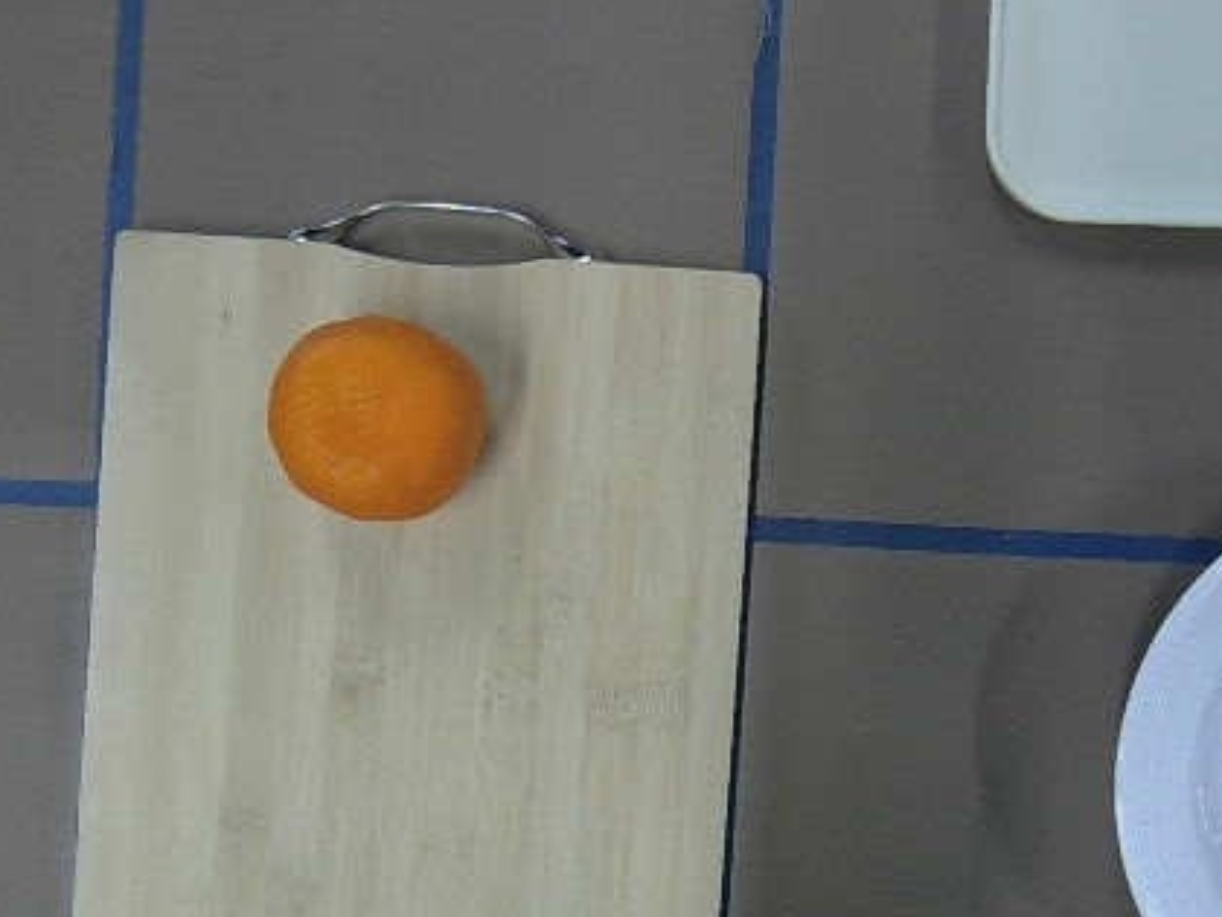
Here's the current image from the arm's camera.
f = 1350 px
grip width for the orange at (379, 403) (centimetres) = 7.1
the orange at (379, 403) depth (from camera) (centimetres) = 44.1
